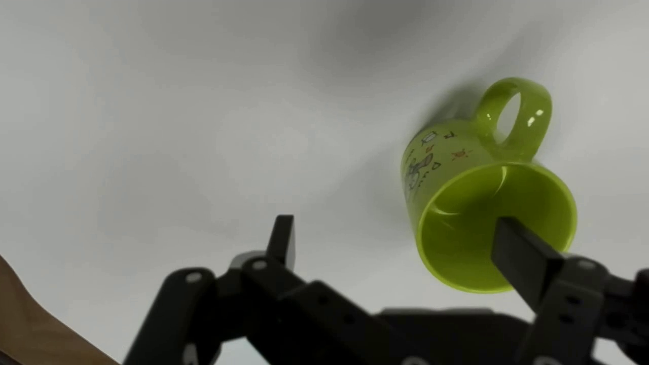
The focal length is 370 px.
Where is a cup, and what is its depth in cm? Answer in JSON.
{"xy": [476, 181], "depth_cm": 27.9}
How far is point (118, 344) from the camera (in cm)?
40.4
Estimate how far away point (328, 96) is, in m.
0.27
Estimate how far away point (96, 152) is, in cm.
30.7
